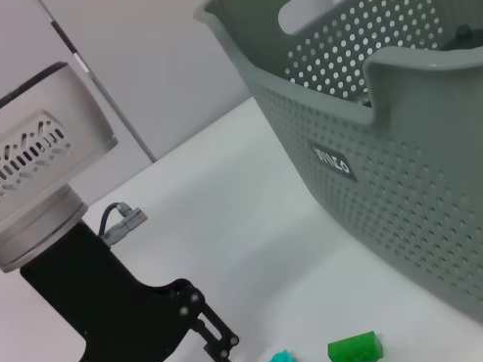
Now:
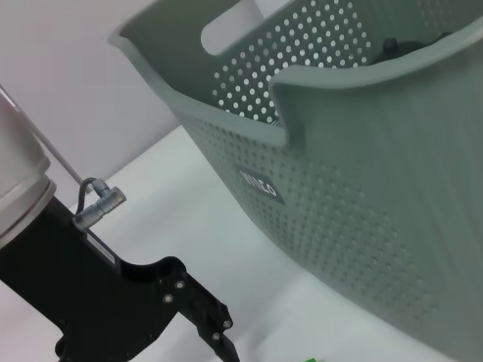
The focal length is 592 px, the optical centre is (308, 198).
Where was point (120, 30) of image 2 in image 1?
[205, 6]
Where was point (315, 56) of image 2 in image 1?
[387, 39]
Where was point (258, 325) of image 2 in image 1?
[317, 296]
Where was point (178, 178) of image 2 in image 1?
[242, 153]
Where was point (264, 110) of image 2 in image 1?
[332, 90]
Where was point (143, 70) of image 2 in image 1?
[226, 46]
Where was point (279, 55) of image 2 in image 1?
[351, 37]
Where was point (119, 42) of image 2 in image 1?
[204, 17]
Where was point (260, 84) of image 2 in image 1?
[330, 65]
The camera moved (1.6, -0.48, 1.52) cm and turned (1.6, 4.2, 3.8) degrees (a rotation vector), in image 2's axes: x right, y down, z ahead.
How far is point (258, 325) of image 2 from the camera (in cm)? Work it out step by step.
In image 1: (317, 296)
Lens distortion: small
Corrected for the turn = (317, 296) rotated by (-1.6, -4.2, -3.8) degrees = (281, 314)
Shift in x = 281 - 258 = 23 px
Pixels from centre = 281 - 308 = -27 px
Depth = (focal length * move right - pixels from centre * move ahead) / shift = (592 * 1.6 - (-27) * 1.52) / 23 = (947.2 - (-41.04)) / 23 = 988.24 / 23 = 43.0 cm
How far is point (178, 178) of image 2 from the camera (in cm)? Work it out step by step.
In image 1: (242, 153)
Lens distortion: small
Corrected for the turn = (242, 153) rotated by (-1.6, -4.2, -3.8) degrees = (195, 175)
Shift in x = 195 - 178 = 17 px
Pixels from centre = 195 - 308 = -113 px
Depth = (focal length * move right - pixels from centre * move ahead) / shift = (592 * 1.6 - (-113) * 1.52) / 17 = (947.2 - (-171.76)) / 17 = 1118.96 / 17 = 65.8 cm
